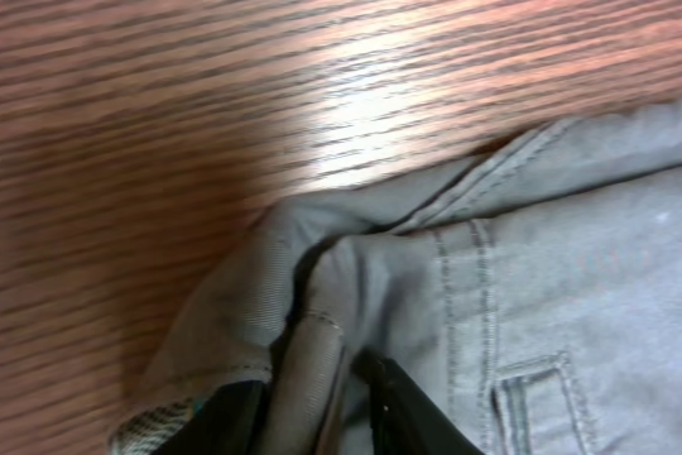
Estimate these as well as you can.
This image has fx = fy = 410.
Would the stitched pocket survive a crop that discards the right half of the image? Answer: No
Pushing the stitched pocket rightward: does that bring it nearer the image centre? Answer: No
